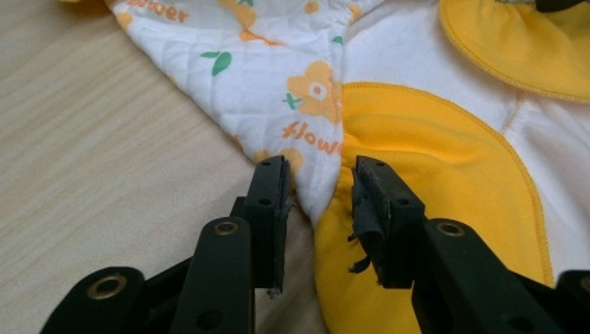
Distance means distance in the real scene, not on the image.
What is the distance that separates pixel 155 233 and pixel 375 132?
0.296ft

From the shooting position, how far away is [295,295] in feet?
0.335

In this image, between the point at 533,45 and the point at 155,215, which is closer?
the point at 155,215

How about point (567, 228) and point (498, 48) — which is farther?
point (498, 48)

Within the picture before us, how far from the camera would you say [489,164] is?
0.118 m

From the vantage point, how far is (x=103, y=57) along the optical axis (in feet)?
0.455

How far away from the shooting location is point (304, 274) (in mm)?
105

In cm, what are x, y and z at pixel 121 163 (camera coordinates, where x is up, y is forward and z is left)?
(0.1, 11.7, 6.8)

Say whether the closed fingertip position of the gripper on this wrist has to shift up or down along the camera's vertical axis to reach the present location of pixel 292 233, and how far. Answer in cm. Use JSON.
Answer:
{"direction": "down", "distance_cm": 2.1}

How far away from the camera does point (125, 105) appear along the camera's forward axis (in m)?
0.129

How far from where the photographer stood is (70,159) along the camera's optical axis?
0.116 meters

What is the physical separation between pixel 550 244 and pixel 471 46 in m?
0.093

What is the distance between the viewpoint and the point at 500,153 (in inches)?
4.81

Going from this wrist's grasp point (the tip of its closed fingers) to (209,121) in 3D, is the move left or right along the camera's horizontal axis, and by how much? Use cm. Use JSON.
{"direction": "left", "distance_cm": 4.6}

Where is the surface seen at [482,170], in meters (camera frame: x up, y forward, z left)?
(-0.001, 0.116, -0.072)

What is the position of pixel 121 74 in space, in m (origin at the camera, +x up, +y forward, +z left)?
(0.042, 0.135, 0.078)

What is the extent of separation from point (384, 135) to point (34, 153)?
13.7 centimetres

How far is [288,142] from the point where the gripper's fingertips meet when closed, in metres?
0.017

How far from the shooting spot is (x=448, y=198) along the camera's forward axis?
3.69 inches

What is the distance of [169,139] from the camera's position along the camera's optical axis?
12.3cm

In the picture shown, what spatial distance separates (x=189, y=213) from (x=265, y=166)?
4.0cm

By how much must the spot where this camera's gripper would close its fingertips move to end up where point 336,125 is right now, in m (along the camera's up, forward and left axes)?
(0.018, 0.008, -0.006)

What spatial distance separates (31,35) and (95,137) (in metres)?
0.069

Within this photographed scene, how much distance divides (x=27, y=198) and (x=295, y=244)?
99 millimetres

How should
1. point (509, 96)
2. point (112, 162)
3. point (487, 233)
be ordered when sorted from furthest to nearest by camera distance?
point (509, 96)
point (112, 162)
point (487, 233)

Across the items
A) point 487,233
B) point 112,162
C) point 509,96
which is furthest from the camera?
point 509,96

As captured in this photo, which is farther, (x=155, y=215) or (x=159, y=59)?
(x=159, y=59)
